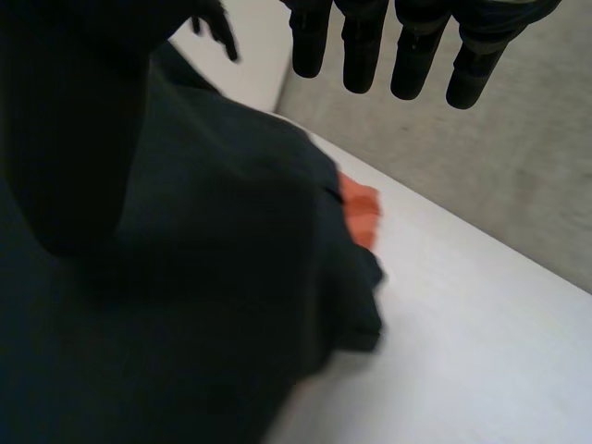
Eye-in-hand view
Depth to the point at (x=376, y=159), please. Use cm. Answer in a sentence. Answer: The depth is 77.9 cm.
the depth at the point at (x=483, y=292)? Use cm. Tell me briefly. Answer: Close to 42.4 cm.
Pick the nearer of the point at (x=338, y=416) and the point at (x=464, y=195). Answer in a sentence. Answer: The point at (x=338, y=416) is the nearer one.
